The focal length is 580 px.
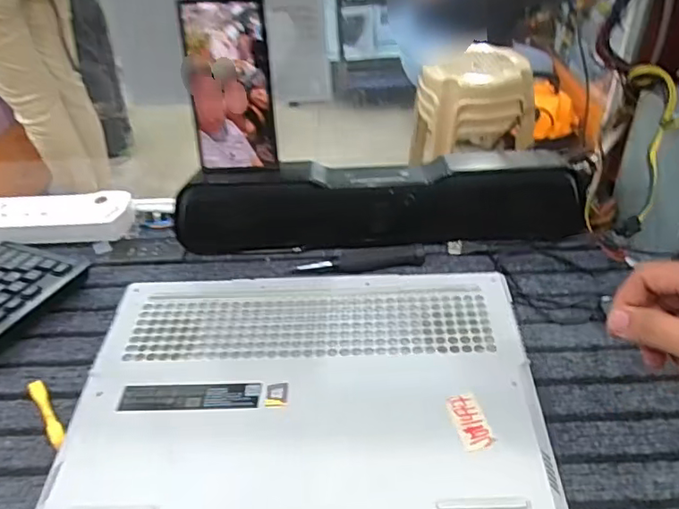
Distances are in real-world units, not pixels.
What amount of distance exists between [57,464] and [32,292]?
0.676ft

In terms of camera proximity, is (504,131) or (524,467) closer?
(524,467)

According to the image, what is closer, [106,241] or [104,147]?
[106,241]

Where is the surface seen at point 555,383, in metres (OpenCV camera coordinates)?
(0.179, 0.107, 0.471)

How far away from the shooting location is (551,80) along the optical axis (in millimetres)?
1999

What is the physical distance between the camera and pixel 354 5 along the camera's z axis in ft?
8.022

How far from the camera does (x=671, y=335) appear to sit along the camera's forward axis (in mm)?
331

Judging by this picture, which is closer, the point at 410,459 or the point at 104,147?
the point at 410,459

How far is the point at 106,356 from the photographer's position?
0.489 meters

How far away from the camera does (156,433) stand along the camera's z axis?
1.390 feet

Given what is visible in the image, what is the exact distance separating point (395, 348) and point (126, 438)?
0.709 feet

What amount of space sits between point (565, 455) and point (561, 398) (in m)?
0.053

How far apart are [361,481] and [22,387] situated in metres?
0.315

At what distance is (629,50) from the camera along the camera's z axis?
576 millimetres

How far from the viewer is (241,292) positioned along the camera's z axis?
1.779 feet

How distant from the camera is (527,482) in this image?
0.378 m

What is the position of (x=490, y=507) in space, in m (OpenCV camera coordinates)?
(0.098, 0.164, 0.369)

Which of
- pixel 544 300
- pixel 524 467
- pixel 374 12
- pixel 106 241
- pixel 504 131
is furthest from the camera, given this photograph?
pixel 374 12

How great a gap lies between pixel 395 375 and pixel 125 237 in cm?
37.5

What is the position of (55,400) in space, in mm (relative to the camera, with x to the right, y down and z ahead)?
(-236, 122, 486)

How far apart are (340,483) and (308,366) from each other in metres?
0.104

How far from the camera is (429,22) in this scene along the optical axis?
2.467 m

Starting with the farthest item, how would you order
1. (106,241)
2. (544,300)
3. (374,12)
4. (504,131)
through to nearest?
(374,12) > (504,131) > (106,241) > (544,300)
